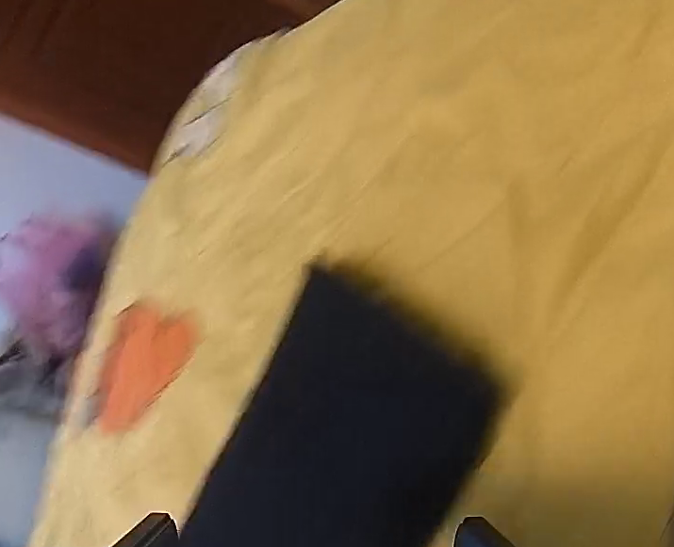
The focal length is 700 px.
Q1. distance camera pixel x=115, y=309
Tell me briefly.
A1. Maybe 47 centimeters.

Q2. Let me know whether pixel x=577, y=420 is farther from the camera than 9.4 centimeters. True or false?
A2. true

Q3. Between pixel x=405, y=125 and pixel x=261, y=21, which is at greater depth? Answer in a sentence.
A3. That would be pixel x=261, y=21.

